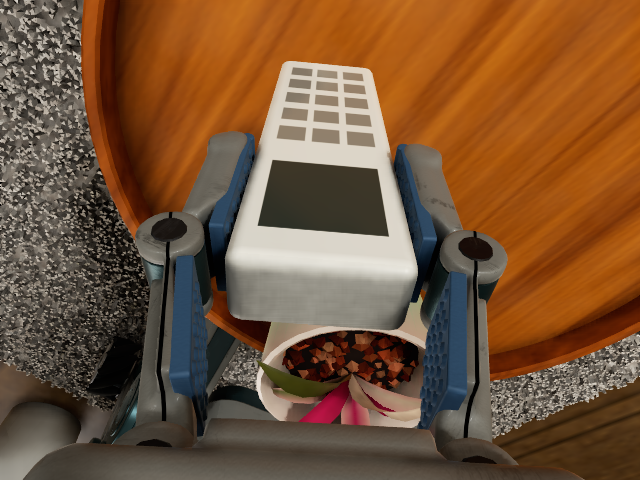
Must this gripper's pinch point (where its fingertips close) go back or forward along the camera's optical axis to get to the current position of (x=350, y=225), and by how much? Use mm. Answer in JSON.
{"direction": "back", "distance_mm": 27}

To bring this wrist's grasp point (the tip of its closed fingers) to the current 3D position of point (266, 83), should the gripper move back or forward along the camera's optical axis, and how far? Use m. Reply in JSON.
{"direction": "forward", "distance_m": 0.141}

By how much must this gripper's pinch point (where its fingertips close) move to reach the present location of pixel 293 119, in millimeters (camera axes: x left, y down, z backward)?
(10, -29, -21)

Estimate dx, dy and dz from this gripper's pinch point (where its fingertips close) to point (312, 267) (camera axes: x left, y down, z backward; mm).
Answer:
(2, 19, 38)

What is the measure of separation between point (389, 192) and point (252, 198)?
3.7 cm

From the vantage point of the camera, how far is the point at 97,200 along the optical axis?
0.69m

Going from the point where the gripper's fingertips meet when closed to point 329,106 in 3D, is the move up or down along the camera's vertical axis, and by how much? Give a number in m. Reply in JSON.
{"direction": "up", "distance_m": 0.037}

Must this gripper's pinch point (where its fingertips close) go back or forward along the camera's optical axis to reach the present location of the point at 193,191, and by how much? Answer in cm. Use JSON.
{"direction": "back", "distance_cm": 2.1}

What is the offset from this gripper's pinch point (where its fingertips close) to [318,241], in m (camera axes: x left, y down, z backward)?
(0.001, 0.014, 0.033)

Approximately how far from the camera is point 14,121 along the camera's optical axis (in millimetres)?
617

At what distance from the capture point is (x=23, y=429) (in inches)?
38.38

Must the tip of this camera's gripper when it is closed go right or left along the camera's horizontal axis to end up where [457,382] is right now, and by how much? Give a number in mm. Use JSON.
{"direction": "right", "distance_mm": 23}

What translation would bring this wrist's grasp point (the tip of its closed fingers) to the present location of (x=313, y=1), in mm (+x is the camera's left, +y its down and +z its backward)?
(4, -119, -114)

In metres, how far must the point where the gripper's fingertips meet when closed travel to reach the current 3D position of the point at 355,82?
0.08

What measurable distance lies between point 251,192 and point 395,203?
38mm

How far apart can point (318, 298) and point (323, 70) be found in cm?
13.7

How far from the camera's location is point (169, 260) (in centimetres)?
9.6

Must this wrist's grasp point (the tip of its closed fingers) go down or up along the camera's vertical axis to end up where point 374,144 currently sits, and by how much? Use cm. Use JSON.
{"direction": "up", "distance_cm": 1.8}

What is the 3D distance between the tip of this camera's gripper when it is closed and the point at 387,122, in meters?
0.17

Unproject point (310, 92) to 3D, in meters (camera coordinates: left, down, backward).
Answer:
(0.004, -0.059, -0.180)
